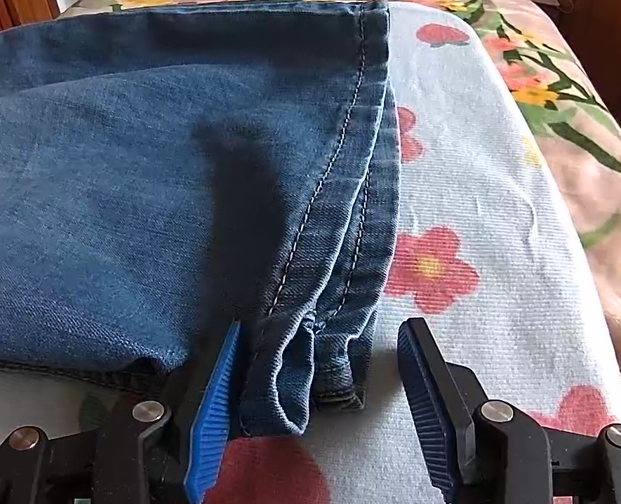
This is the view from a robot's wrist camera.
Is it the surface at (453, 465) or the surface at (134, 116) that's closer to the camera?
The surface at (453, 465)
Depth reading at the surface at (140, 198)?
Approximately 15.0 cm
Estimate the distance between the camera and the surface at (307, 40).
Approximately 20.0 cm
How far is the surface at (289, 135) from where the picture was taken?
Approximately 16.3 cm
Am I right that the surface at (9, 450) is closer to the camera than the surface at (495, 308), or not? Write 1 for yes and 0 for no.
1
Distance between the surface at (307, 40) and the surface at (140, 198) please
Approximately 11.6 cm
